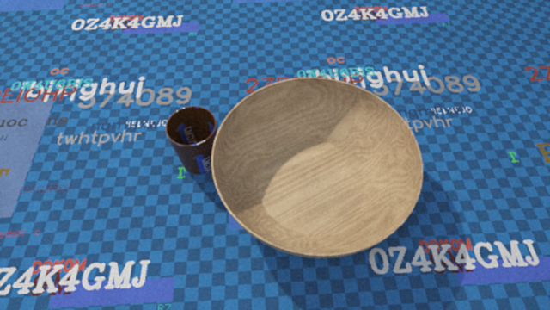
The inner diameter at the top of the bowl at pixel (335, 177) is 20cm.
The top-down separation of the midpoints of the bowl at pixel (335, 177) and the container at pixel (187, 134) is 13cm.
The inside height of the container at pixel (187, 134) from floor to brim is 6cm.
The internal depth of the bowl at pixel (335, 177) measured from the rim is 6cm.
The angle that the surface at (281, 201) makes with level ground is 0°.
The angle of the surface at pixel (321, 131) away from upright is 49°.
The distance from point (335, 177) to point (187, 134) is 18cm.
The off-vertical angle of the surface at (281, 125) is 44°.
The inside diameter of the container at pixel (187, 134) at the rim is 5cm.
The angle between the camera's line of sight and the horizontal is 57°.
